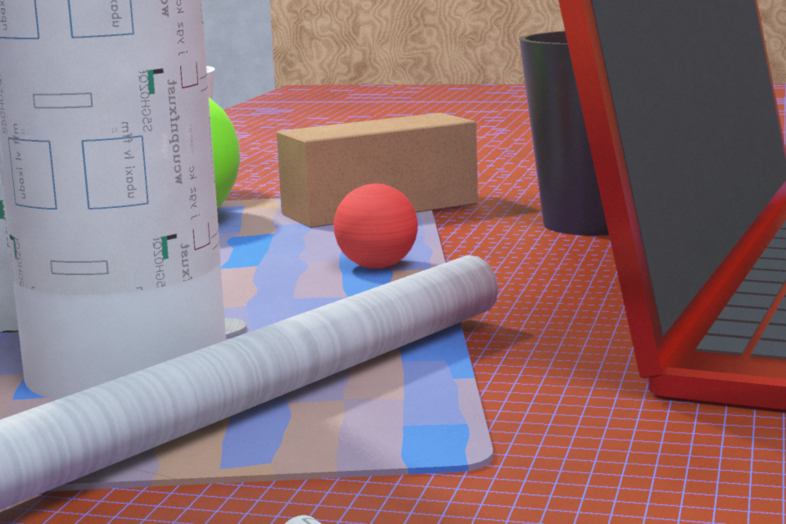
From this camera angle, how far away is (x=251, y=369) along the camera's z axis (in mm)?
458

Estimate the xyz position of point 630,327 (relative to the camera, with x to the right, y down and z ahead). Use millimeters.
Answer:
(81, 22, 469)

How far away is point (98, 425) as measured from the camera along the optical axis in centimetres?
41.1

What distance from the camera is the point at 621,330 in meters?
0.550

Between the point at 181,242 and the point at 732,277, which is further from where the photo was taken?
the point at 732,277

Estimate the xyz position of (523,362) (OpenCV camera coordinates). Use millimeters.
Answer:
(49, 38, 517)

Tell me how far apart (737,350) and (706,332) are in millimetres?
24

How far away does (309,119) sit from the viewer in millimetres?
1127

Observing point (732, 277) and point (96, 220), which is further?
point (732, 277)

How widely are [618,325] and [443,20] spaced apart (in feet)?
2.569

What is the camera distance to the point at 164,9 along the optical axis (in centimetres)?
46.4

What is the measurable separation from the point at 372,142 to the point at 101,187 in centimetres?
29.3

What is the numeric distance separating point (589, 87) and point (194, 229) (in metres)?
0.147

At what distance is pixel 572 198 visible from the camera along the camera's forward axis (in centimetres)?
70.1

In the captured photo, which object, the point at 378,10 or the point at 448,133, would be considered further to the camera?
the point at 378,10

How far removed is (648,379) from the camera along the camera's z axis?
0.477 m

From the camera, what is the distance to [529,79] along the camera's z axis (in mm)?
701
